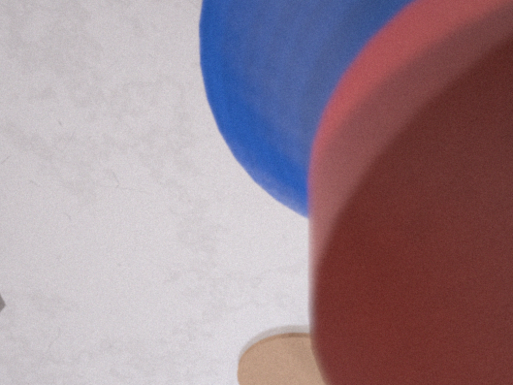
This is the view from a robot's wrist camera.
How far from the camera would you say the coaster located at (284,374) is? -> Roughly 11.0 in.
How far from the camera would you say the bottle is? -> Roughly 0.6 in.
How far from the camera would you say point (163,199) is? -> Roughly 8.2 in.
